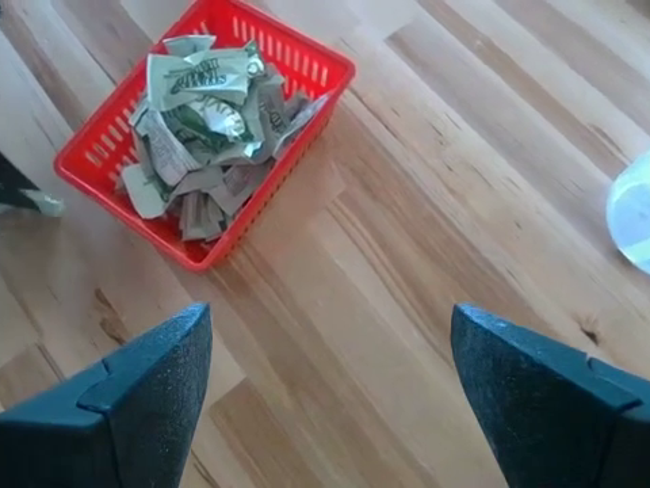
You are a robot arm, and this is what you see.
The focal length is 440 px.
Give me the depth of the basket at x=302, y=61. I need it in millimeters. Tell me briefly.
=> 278 millimeters or so.
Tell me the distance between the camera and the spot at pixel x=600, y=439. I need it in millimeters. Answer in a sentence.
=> Its depth is about 64 millimeters.
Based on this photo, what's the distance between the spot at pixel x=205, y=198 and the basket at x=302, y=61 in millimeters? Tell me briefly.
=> Roughly 106 millimeters in a straight line.
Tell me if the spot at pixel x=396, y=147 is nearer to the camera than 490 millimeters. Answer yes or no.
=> Yes.
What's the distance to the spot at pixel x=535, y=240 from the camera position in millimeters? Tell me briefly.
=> Roughly 296 millimeters.
